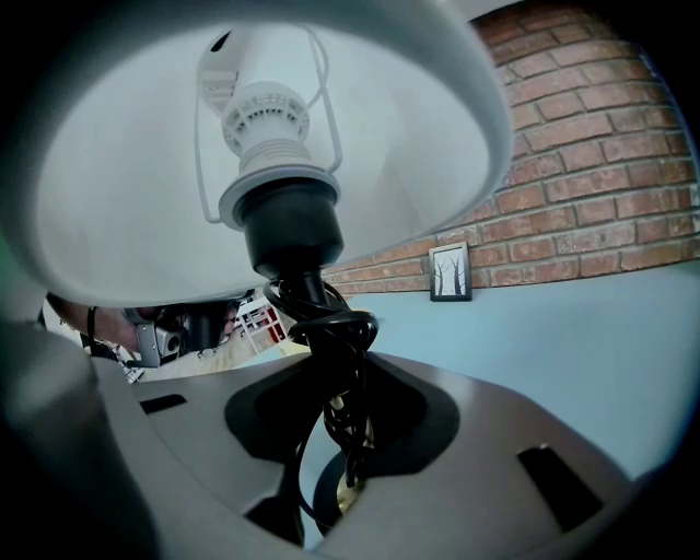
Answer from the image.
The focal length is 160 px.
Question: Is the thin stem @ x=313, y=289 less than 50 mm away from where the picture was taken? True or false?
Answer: False

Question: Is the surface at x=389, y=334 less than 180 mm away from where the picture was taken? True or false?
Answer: False

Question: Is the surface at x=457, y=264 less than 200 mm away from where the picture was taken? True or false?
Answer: False

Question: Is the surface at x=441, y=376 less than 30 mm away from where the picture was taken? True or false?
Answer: False

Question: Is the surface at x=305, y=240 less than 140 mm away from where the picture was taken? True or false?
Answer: True

